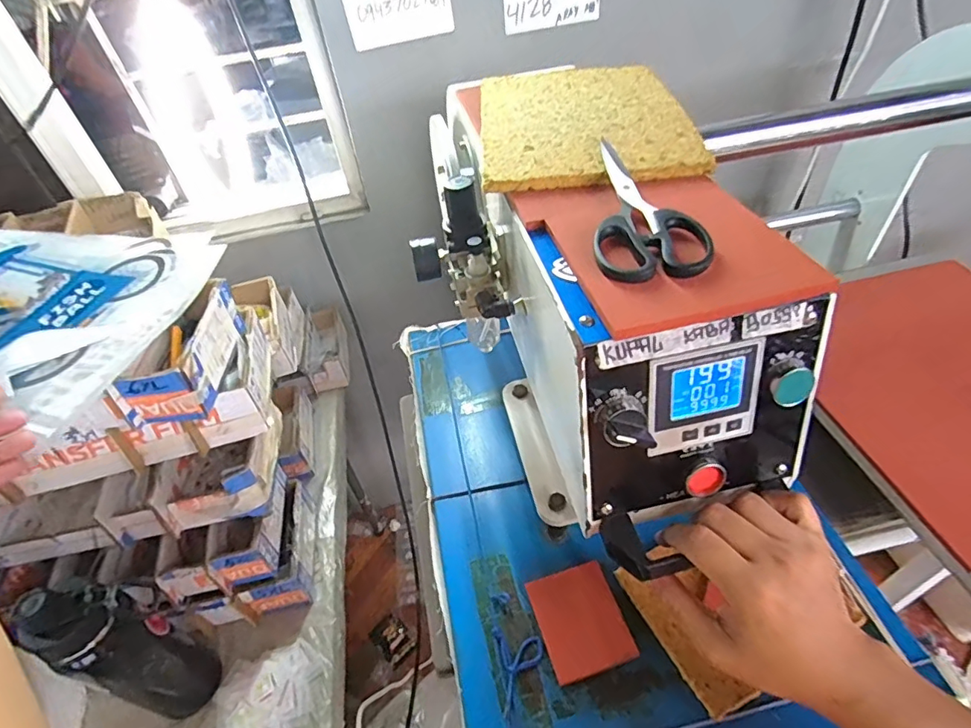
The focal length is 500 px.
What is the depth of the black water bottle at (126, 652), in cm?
54.8
